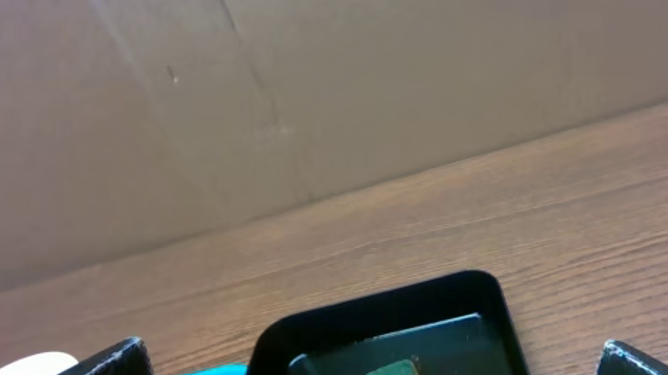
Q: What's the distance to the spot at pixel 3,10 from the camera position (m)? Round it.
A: around 0.60 m
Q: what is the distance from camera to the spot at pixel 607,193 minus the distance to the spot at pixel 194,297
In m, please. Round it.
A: around -0.13 m
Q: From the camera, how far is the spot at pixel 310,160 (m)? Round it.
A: around 0.64 m
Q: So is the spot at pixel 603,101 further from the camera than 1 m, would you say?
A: nope
